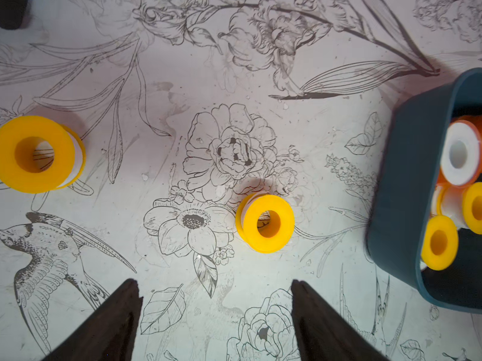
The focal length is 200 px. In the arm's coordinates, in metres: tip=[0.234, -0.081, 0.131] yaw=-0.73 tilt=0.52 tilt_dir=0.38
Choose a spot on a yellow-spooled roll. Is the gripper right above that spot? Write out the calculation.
Yellow-spooled roll: at (440, 238)
Where the gripper would land: (188, 226)
Gap right in the picture: about 0.284 m
Gap up in the picture: about -0.019 m
Picture right, in the arm's axes = (cos(yaw), sin(yaw)) = (cos(-0.73), sin(-0.73)) = (0.745, -0.667)
Picture up, in the arm's axes = (-sin(yaw), cos(yaw)) = (0.667, 0.745)
Move = gap right * picture right + gap up * picture up = 0.284 * (0.745, -0.667) + (-0.019) * (0.667, 0.745) = (0.199, -0.204) m
New position = tip + move = (0.234, -0.081) + (0.199, -0.204) = (0.433, -0.285) m
Distance to move = sqrt(0.199^2 + (-0.204)^2) = 0.285 m
Lined up (within 0.02 m)? 0.285 >= 0.02, so no
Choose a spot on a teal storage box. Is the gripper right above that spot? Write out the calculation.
Teal storage box: at (416, 139)
Where the gripper would land: (188, 226)
Gap right in the picture: about 0.256 m
Gap up in the picture: about 0.088 m
Picture right, in the arm's axes = (cos(yaw), sin(yaw)) = (cos(-0.73), sin(-0.73)) = (0.745, -0.667)
Picture up, in the arm's axes = (-sin(yaw), cos(yaw)) = (0.667, 0.745)
Move = gap right * picture right + gap up * picture up = 0.256 * (0.745, -0.667) + 0.088 * (0.667, 0.745) = (0.249, -0.105) m
New position = tip + move = (0.234, -0.081) + (0.249, -0.105) = (0.483, -0.186) m
Distance to move = sqrt(0.249^2 + (-0.105)^2) = 0.270 m
Lined up (within 0.02 m)? 0.270 >= 0.02, so no
